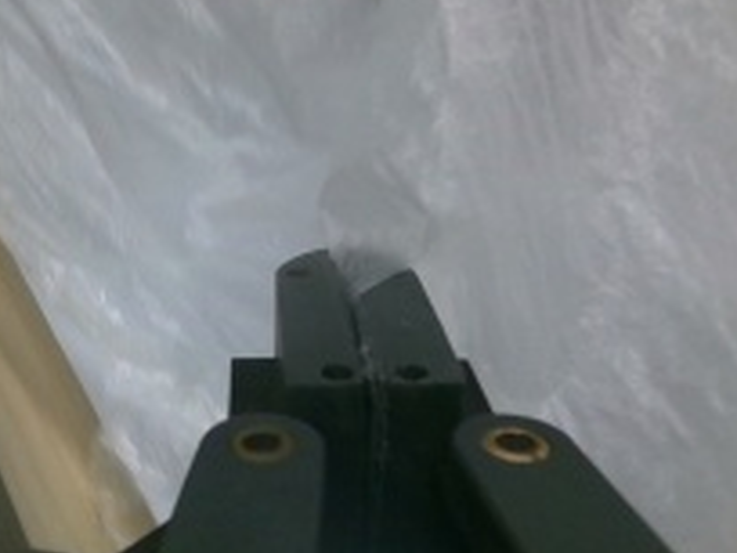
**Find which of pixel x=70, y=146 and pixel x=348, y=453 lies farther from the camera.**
Pixel x=70, y=146.

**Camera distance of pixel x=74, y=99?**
That's 23.4 cm.

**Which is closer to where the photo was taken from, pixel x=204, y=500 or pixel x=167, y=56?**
Going with pixel x=204, y=500.

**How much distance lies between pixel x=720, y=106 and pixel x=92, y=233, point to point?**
Straight line: 20.8 cm.

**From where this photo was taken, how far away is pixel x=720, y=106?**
About 27.6 cm.

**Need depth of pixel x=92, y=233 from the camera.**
22.4 cm from the camera.

